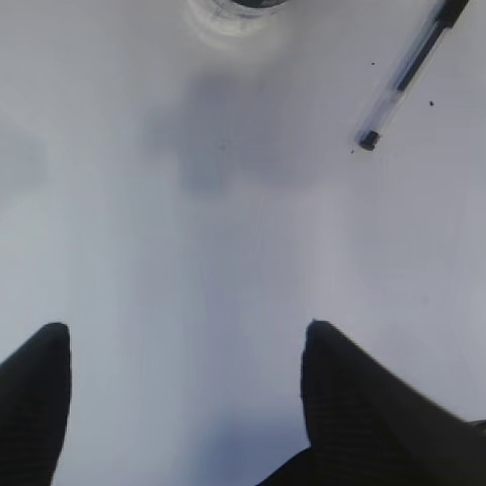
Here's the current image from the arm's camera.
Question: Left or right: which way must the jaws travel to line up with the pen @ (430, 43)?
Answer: For the pen @ (430, 43), it's right.

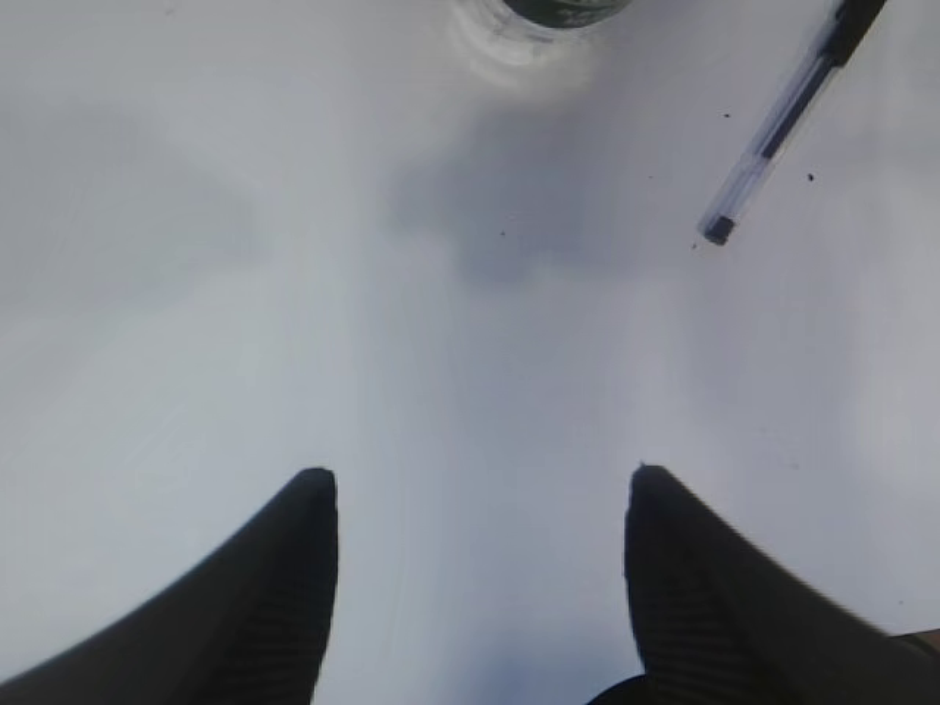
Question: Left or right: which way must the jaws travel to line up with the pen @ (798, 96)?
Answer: For the pen @ (798, 96), it's right.

